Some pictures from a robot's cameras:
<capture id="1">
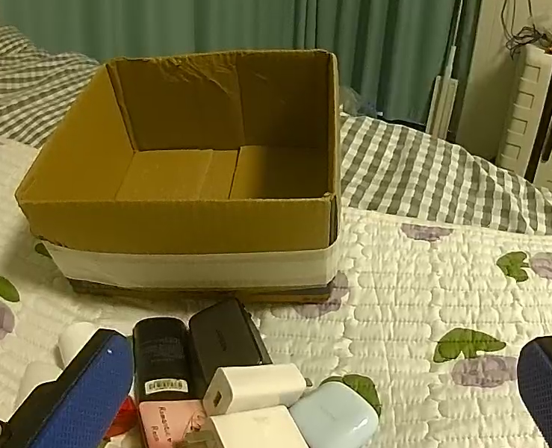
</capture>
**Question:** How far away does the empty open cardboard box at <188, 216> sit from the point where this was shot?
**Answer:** 26.8 centimetres

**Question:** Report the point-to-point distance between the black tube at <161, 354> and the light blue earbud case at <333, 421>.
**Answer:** 12.7 centimetres

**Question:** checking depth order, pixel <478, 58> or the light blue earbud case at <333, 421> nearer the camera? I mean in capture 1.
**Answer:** The light blue earbud case at <333, 421>

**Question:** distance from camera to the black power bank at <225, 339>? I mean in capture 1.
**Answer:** 29.8 centimetres

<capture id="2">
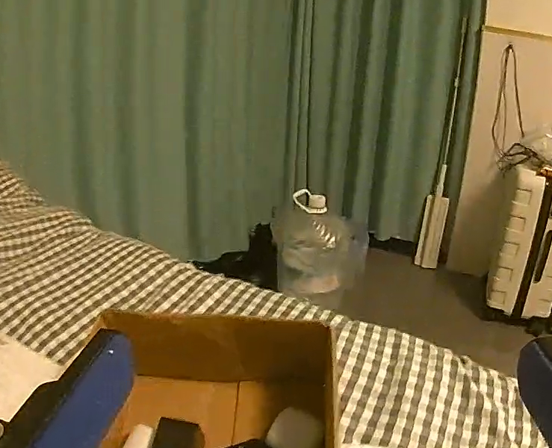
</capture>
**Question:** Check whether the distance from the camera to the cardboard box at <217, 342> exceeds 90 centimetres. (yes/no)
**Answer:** No

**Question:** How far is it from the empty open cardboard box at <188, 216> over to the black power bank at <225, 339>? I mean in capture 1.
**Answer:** 8.8 centimetres

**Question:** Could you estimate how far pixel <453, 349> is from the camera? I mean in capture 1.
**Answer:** 29.4 centimetres

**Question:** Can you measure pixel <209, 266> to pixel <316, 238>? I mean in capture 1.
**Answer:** 7.5 centimetres

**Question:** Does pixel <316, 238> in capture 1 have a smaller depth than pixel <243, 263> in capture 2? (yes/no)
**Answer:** Yes

